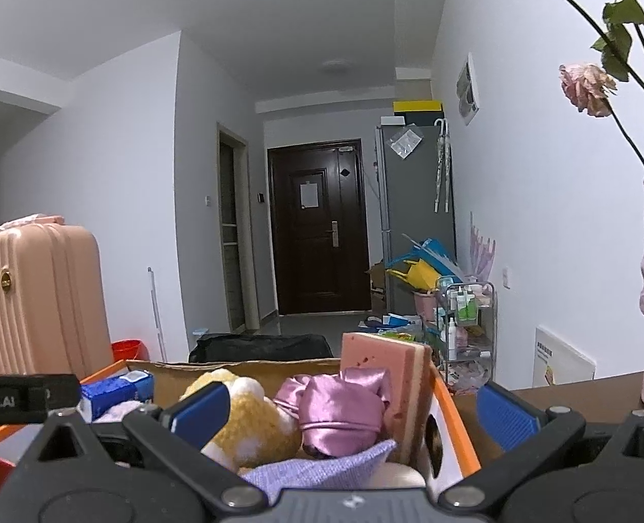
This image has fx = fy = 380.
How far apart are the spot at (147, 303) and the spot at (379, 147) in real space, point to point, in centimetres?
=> 215.0 centimetres.
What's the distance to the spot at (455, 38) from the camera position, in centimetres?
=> 205.5 centimetres.
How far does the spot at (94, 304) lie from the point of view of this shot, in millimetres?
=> 441 millimetres.
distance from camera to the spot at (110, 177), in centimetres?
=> 269.6 centimetres.
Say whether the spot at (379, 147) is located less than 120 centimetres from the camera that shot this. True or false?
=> False.
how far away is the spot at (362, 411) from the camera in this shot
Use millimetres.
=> 209 millimetres.
